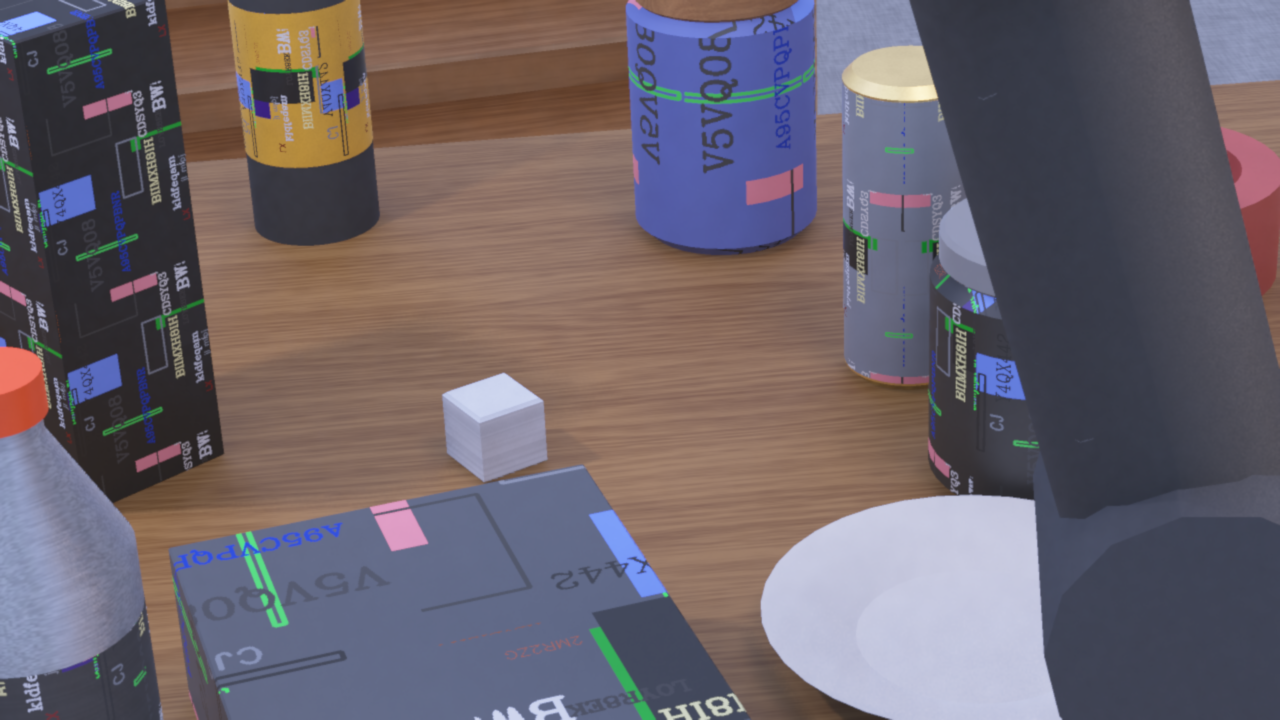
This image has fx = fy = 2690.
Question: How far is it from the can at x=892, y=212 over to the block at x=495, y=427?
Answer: 18.0 cm.

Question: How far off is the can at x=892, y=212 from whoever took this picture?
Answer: 107.0 cm.

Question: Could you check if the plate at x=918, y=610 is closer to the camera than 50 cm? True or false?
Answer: False.

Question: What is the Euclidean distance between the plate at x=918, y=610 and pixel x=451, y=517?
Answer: 17.2 cm.

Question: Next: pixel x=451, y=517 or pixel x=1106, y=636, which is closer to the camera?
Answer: Pixel x=1106, y=636.

